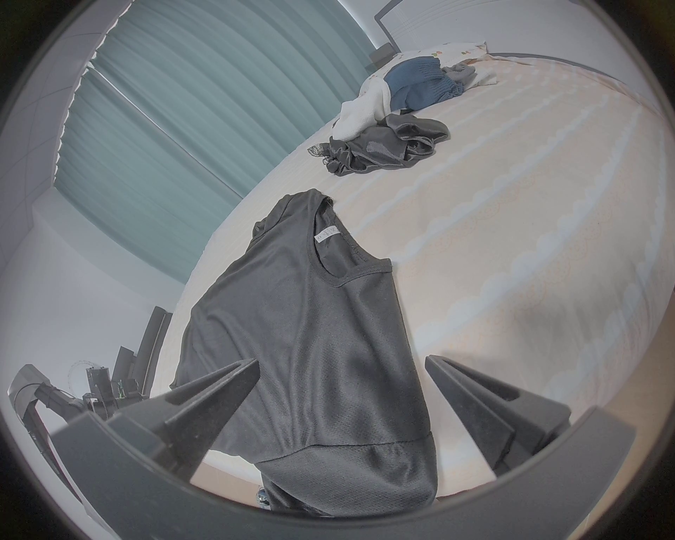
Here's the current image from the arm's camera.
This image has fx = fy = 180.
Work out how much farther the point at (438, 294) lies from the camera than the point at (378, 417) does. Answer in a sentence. The point at (438, 294) sits 0.029 m further back.
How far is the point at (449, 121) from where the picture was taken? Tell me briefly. Approximately 0.237 m.
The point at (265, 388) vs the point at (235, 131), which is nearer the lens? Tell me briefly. Closer: the point at (265, 388)
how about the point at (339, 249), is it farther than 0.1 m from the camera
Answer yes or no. Yes.
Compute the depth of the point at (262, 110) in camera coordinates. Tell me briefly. About 1.049 m from the camera.
